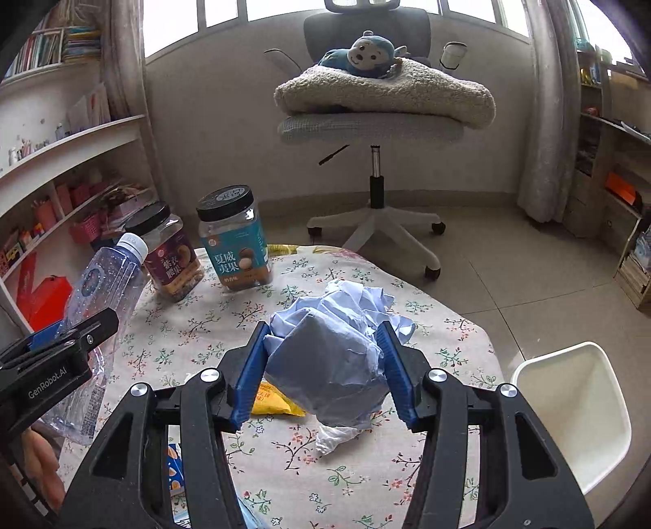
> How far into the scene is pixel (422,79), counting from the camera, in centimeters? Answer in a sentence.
From the viewpoint of this photo, pixel (422,79) is 40.8 cm away.
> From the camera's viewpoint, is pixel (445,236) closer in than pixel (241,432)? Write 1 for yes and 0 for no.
0
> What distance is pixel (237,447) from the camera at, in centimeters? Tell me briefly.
Along the camera's viewing axis, pixel (237,447) is 20.4 cm out.
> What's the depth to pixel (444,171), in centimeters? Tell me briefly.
Measured from the camera, pixel (444,171) is 112.1 cm away.
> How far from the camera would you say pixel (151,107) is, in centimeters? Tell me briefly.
The depth of pixel (151,107) is 88.2 cm.
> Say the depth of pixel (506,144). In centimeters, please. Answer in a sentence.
From where the picture was taken, pixel (506,144) is about 98.1 cm away.
